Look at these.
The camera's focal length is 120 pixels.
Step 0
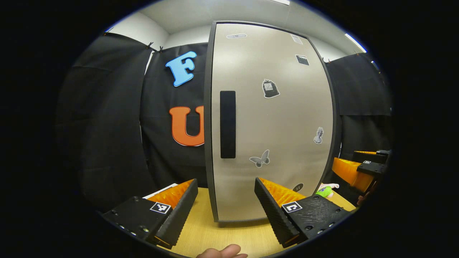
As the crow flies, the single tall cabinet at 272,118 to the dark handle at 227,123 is 0.10 m.
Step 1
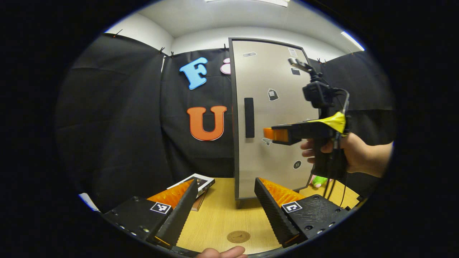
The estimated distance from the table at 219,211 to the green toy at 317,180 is 0.63 m.
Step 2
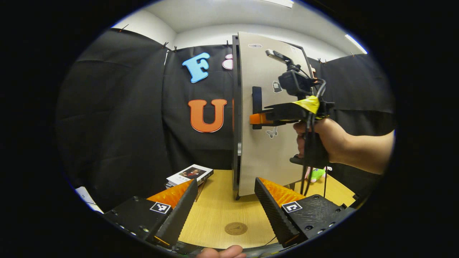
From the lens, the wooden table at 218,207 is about 0.46 m away.
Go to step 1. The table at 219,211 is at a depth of 0.46 m.
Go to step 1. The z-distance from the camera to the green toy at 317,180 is 0.50 m.
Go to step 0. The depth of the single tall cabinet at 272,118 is 0.24 m.
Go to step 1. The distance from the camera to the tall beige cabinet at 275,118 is 0.39 m.
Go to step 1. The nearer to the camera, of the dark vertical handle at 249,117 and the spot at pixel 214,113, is the dark vertical handle at 249,117.
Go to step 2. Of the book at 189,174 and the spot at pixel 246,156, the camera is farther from the book at 189,174.
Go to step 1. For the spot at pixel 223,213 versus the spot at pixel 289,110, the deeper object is the spot at pixel 223,213.
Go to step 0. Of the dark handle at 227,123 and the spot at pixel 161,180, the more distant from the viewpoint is the spot at pixel 161,180.
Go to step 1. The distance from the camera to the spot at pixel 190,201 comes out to 0.10 m.
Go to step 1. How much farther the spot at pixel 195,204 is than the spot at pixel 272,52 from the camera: 0.11 m.
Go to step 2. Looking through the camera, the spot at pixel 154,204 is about 0.06 m away.
